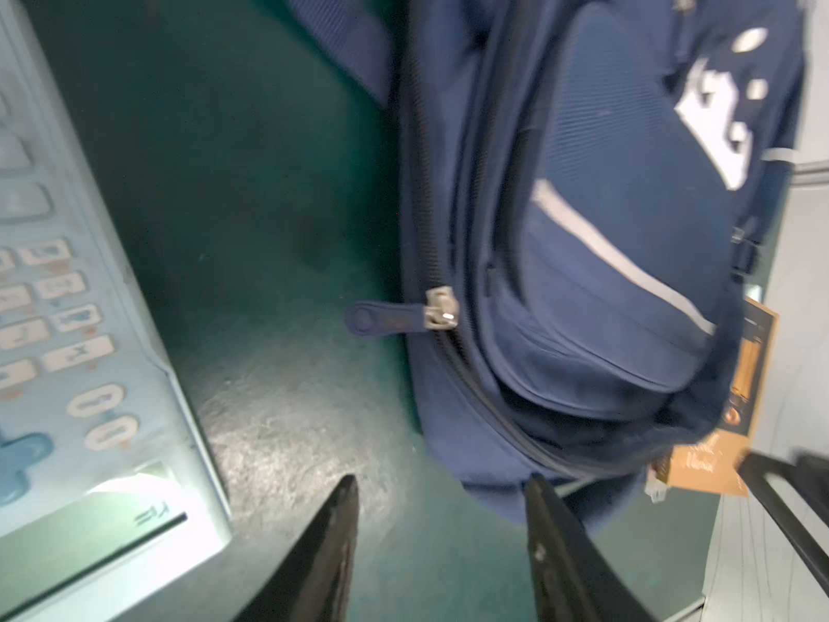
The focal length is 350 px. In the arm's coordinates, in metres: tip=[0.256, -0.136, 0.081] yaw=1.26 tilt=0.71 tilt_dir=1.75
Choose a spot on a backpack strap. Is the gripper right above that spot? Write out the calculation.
Backpack strap: pixel (347, 31)
Spot straight below the gripper: (338, 400)
Error right in the picture ~ 0.010 m
Error up in the picture ~ 0.143 m
Picture right, in the arm's axes = (cos(yaw), sin(yaw)) = (cos(1.26), sin(1.26)) = (0.306, 0.952)
Picture up, in the arm's axes = (-sin(yaw), cos(yaw)) = (-0.952, 0.306)
Move = error right * picture right + error up * picture up = 0.010 * (0.306, 0.952) + 0.143 * (-0.952, 0.306) = (-0.133, 0.053) m
Target = tip + move = (0.256, -0.136) + (-0.133, 0.053) = (0.123, -0.083) m
Length of the move = sqrt((-0.133)**2 + 0.053**2) = 0.143 m
Lined up (within 0.02 m)? 0.143 >= 0.02, so no
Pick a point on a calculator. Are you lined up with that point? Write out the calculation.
Calculator: pixel (88, 508)
Spot straight below the gripper: (338, 400)
Error right in the picture ~ -0.079 m
Error up in the picture ~ -0.005 m
Picture right, in the arm's axes = (cos(yaw), sin(yaw)) = (cos(1.26), sin(1.26)) = (0.306, 0.952)
Picture up, in the arm's axes = (-sin(yaw), cos(yaw)) = (-0.952, 0.306)
Move = error right * picture right + error up * picture up = -0.079 * (0.306, 0.952) + (-0.005) * (-0.952, 0.306) = (-0.019, -0.077) m
Target = tip + move = (0.256, -0.136) + (-0.019, -0.077) = (0.237, -0.213) m
Length of the move = sqrt((-0.019)**2 + (-0.077)**2) = 0.079 m
Lined up (within 0.02 m)? 0.079 >= 0.02, so no
